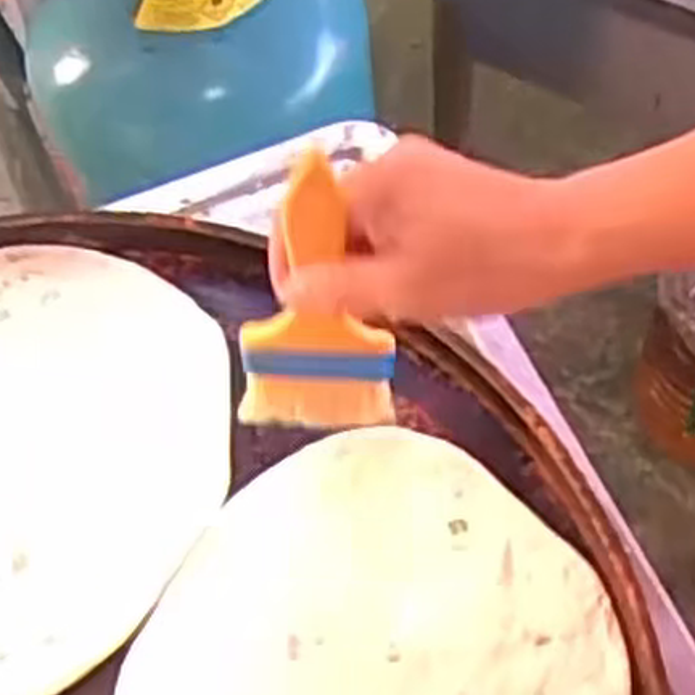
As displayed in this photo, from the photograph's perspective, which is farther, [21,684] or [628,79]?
[628,79]

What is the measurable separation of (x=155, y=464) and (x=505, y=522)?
176 mm

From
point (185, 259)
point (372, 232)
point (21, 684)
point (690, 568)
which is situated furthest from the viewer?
point (690, 568)

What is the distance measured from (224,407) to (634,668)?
0.767 feet

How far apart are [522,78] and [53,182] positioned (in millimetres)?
583

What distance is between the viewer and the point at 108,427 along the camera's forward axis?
60.9 centimetres

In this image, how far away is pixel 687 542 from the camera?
1.341 meters

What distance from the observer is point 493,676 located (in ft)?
1.709

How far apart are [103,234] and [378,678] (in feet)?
0.921

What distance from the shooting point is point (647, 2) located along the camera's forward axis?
120.6cm

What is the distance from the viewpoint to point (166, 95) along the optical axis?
1055 millimetres

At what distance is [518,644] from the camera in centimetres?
52.5

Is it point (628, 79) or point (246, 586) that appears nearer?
point (246, 586)

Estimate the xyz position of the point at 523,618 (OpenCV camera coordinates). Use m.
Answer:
(0.079, 0.122, 0.531)

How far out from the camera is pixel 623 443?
1373mm

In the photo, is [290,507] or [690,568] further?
[690,568]

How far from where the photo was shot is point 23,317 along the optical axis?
2.103ft

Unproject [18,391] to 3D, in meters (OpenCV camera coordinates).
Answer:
(-0.169, 0.023, 0.621)

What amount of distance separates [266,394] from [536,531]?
14.3 cm

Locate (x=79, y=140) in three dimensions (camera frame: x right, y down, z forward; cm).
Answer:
(-23.1, -17.8, 104.5)

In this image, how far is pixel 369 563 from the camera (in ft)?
1.815

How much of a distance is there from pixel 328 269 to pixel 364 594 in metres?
0.168

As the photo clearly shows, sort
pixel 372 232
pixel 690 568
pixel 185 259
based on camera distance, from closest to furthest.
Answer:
1. pixel 372 232
2. pixel 185 259
3. pixel 690 568
